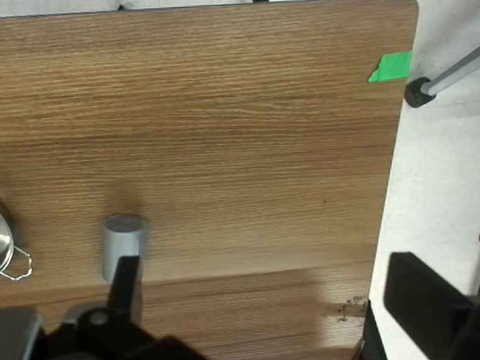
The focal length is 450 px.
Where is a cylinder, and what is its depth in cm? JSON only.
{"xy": [123, 227], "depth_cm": 44.4}
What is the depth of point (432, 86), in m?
1.109
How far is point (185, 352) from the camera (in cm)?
9.4
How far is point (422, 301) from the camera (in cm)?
13.9
